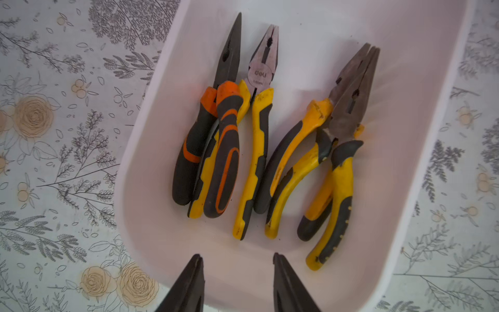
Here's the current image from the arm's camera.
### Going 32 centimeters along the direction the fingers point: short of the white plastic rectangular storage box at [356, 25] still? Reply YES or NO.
NO

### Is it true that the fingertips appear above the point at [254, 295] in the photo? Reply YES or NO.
YES.

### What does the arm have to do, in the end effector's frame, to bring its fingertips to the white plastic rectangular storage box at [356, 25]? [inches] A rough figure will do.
Using the gripper's own axes, the move from the fingertips to the white plastic rectangular storage box at [356, 25] is 4 inches to the right, 5 inches up and 5 inches forward.

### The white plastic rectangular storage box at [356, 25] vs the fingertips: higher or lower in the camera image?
In the camera image, the white plastic rectangular storage box at [356, 25] appears higher than the fingertips.

